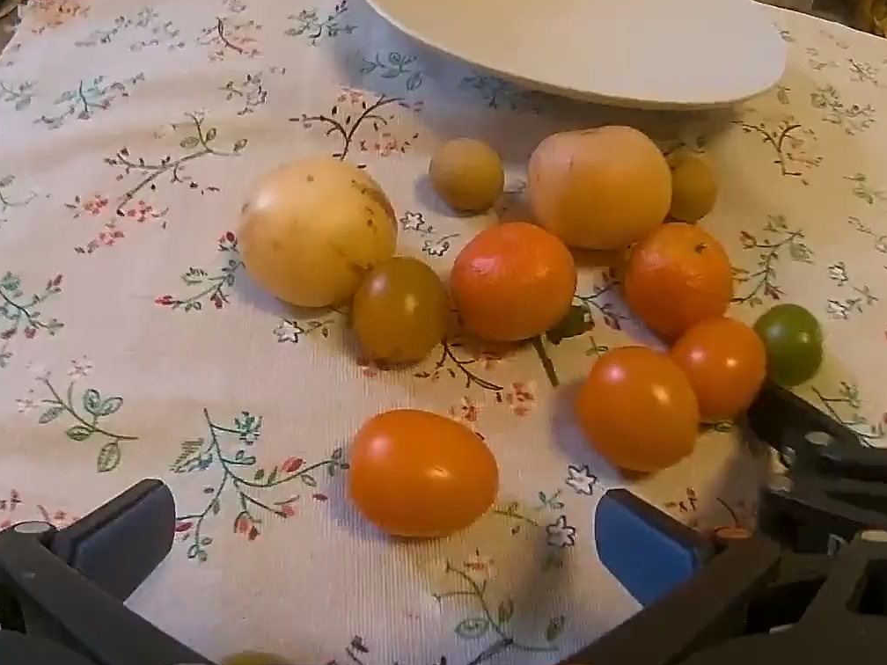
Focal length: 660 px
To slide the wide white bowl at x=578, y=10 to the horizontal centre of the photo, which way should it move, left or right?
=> left
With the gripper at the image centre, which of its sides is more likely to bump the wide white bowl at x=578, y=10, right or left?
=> right
